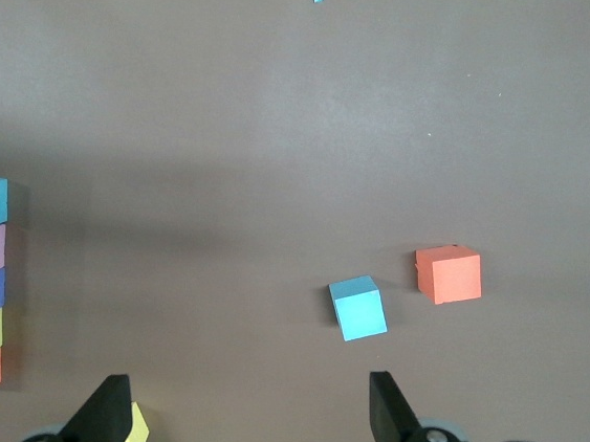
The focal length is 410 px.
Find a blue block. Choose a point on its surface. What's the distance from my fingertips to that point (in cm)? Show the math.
Where the fingertips would meet: pixel (251, 378), depth ≈ 16.4 cm
Blue block: pixel (355, 296), depth ≈ 52.3 cm
Ahead = object depth - fingertip depth = 52.3 - 16.4 = 35.9 cm
Right of the fingertips ≈ 11.1 cm
Down from the fingertips ≈ 2.5 cm
Total distance = sqrt(ahead^2 + right^2 + down^2) = sqrt(35.9^2 + 11.1^2 + 2.5^2) = 37.7 cm
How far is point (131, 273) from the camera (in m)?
0.571
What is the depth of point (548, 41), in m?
0.515
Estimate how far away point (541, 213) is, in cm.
56.4
